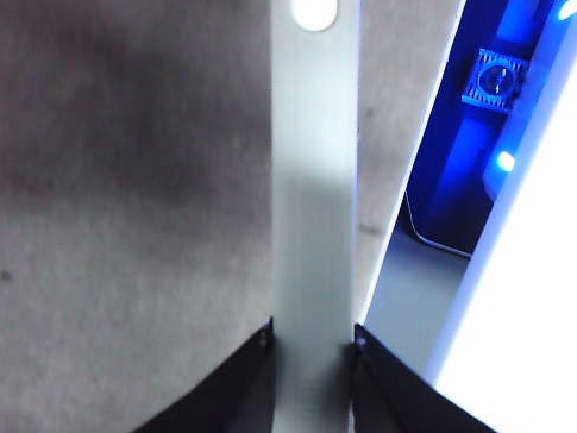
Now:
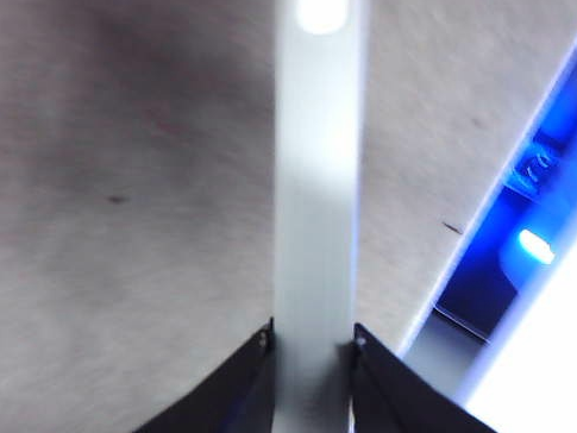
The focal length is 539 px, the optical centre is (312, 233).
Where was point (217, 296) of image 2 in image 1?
[140, 352]
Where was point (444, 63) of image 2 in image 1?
hidden
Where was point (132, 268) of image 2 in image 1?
[44, 342]
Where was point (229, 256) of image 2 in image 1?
[140, 309]
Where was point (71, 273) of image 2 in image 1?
out of view
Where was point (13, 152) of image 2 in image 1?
out of view
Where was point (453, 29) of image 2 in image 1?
hidden
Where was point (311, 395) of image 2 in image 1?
moved
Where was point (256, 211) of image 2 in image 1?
[155, 256]
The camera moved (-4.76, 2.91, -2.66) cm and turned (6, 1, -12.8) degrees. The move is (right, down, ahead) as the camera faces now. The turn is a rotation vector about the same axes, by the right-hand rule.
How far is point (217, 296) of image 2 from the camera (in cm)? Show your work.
Same point in image 1: (140, 352)
Lens distortion: small
Corrected for the turn = (140, 352) rotated by (-6, -1, 12.8) degrees = (96, 369)
Parallax in x = 96 − 217 = -121 px
Pixels from centre = 96 − 312 = -216 px
Depth = (focal length × move right − pixels from centre × move ahead) ÷ parallax = (539 × (-4.76) − (-216) × (-2.66)) ÷ (-121) = (-2565.64 − 574.56) ÷ (-121) = -3140.2 ÷ (-121) = 26.0 cm
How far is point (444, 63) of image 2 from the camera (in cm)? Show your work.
Same point in image 1: hidden, so can't triangulate
Estimated depth ≈ 23.8 cm
